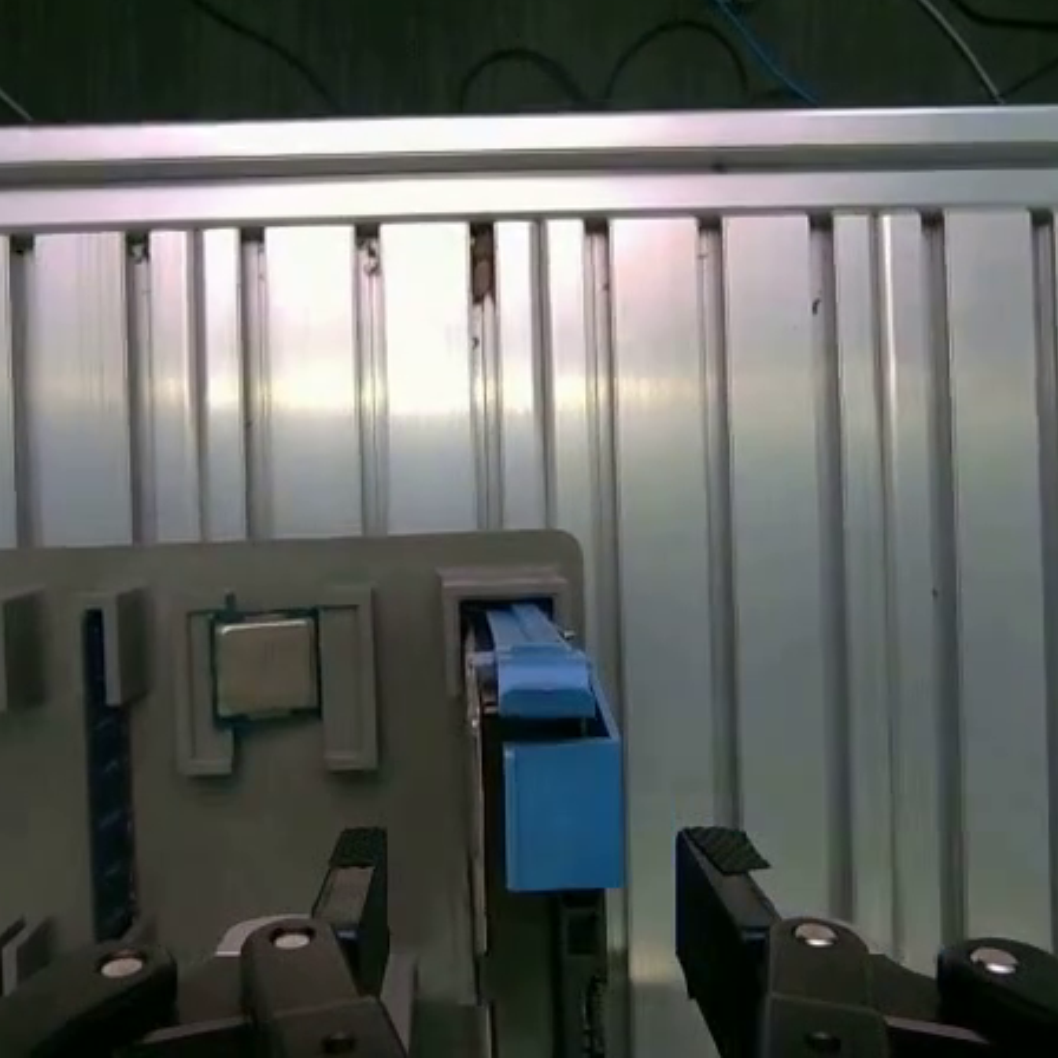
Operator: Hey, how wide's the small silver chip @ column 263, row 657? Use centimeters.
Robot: It's about 3.3 centimeters across.
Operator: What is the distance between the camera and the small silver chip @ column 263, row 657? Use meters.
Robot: I'd say 0.307 meters.
